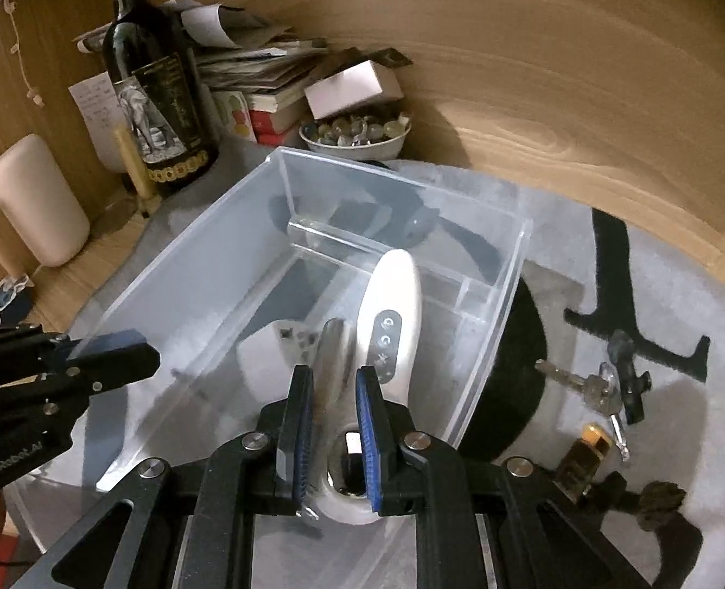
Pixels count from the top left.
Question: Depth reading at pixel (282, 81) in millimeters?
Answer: 242

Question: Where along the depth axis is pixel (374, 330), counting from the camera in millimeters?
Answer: 171

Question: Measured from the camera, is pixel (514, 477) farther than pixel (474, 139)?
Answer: No.

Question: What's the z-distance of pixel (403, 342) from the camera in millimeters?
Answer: 167

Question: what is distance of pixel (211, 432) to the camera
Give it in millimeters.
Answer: 165

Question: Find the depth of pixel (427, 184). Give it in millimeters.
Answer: 169

